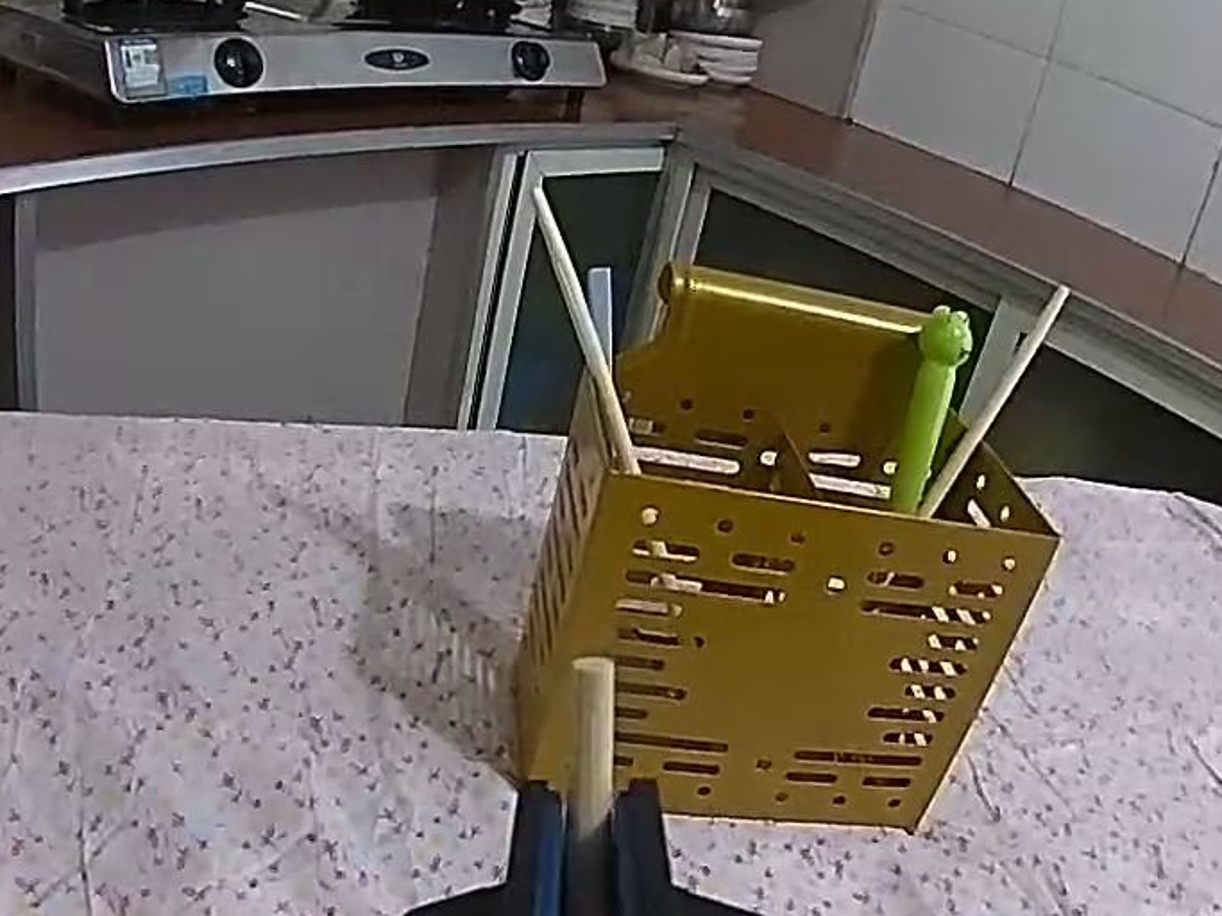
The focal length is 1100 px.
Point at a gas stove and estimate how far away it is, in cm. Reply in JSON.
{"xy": [122, 47], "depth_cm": 89.9}
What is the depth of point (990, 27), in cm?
162.9
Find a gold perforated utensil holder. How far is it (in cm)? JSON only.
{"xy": [809, 644], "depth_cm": 34.4}
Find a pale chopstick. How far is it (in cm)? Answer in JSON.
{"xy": [1036, 339], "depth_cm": 38.4}
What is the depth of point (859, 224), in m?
1.315
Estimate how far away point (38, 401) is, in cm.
98.7
